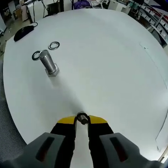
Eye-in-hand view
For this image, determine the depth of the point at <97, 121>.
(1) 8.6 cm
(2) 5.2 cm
(1) 8.6 cm
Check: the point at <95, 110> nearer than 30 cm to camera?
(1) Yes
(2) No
(1) Yes
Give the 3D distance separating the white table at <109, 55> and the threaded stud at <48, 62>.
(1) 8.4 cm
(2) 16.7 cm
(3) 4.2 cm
(2) 16.7 cm
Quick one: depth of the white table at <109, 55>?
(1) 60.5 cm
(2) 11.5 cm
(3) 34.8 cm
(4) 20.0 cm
(4) 20.0 cm
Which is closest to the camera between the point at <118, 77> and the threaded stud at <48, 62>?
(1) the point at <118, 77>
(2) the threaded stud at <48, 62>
(2) the threaded stud at <48, 62>
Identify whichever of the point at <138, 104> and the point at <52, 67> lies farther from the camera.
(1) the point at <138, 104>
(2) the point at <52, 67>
(1) the point at <138, 104>
